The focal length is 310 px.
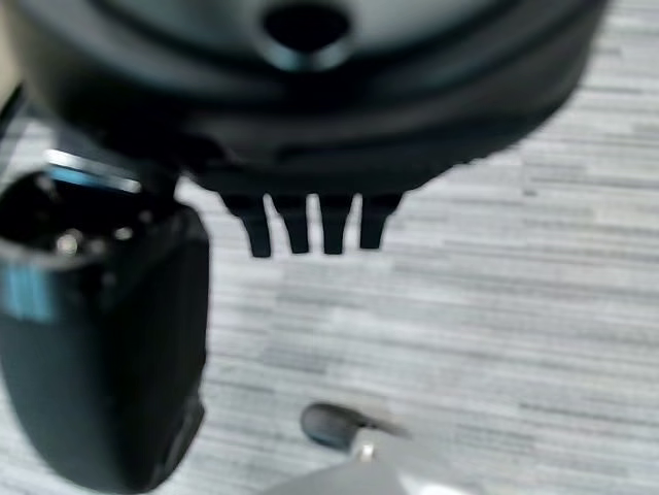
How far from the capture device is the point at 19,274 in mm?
61

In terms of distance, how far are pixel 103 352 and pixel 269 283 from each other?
0.601 metres

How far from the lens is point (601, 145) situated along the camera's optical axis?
0.640 meters

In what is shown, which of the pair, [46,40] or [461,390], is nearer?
[46,40]

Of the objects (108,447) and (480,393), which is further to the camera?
(480,393)

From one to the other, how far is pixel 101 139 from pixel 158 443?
3.91 inches

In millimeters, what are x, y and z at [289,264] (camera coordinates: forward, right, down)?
(672, -84, 14)

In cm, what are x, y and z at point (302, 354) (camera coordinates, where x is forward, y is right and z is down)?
(61.1, -5.1, 18.9)

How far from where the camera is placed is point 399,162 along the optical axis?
7.0 cm

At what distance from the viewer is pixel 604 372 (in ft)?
1.721

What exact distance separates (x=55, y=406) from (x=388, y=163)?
11.2 cm

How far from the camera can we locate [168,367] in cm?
9.0

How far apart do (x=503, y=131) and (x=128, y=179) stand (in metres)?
0.084

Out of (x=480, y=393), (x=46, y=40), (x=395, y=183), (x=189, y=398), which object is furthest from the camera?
(x=480, y=393)

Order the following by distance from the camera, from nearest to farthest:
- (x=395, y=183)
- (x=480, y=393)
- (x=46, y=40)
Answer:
1. (x=46, y=40)
2. (x=395, y=183)
3. (x=480, y=393)

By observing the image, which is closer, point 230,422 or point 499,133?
point 499,133

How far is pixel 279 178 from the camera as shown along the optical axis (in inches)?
2.93

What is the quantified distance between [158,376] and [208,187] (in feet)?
0.182

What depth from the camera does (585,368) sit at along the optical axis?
0.530 metres

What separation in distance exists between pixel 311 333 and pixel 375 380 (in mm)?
149

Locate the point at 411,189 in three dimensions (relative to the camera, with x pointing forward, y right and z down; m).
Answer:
(0.084, 0.022, -0.019)

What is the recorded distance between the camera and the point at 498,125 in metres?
0.064

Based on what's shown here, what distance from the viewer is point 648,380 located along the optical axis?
512 millimetres
